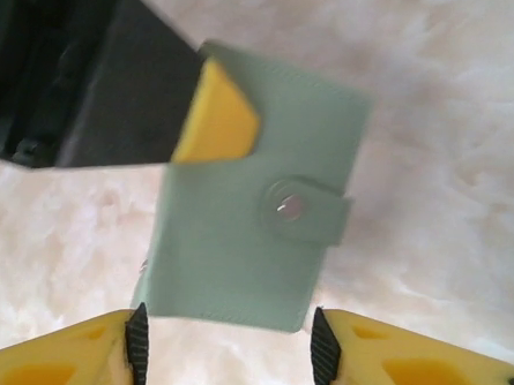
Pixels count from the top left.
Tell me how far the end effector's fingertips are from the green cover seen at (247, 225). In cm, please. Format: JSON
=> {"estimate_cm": 8.5}
